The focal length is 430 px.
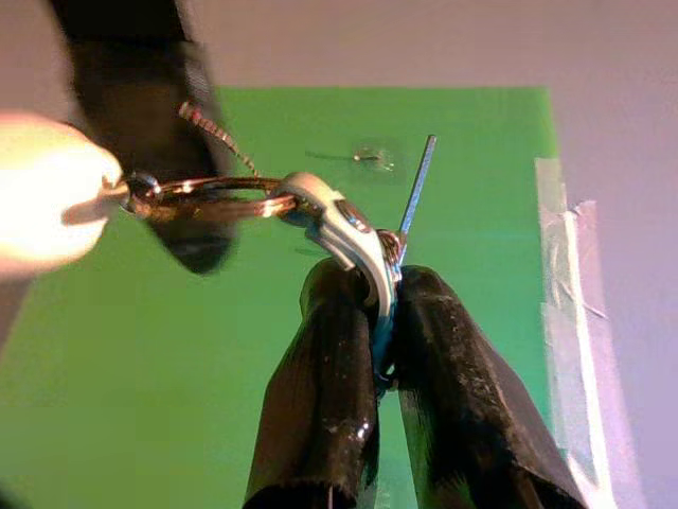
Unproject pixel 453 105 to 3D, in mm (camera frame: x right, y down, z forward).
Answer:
(118, -147, 440)

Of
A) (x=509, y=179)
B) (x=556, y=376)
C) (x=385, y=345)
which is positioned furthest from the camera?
(x=509, y=179)

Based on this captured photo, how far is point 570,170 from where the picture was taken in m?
0.424

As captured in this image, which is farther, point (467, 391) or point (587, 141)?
point (587, 141)

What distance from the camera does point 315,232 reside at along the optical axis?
77 mm

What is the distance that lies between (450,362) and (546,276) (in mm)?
336

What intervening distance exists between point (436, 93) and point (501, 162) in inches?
4.21

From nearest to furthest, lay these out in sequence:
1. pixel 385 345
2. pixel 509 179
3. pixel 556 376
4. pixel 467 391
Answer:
pixel 467 391, pixel 385 345, pixel 556 376, pixel 509 179

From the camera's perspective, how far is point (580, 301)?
1.188 feet

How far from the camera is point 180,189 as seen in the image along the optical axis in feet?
0.266

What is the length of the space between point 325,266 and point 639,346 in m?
0.376

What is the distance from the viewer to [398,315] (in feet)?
0.255

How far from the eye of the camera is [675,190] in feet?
1.366

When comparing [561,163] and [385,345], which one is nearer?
[385,345]

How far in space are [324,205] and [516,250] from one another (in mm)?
326

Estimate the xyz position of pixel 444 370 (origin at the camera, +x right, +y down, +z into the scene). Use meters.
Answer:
(0.015, 0.018, 0.062)

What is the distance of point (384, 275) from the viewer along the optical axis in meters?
0.077

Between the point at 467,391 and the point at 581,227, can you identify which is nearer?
the point at 467,391

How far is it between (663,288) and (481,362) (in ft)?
1.348

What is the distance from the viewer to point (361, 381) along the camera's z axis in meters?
0.061

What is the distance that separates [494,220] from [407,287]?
1.072 feet

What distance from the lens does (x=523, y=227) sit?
1.222ft

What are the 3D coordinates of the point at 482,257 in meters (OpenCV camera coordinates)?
(0.122, 0.007, 0.364)
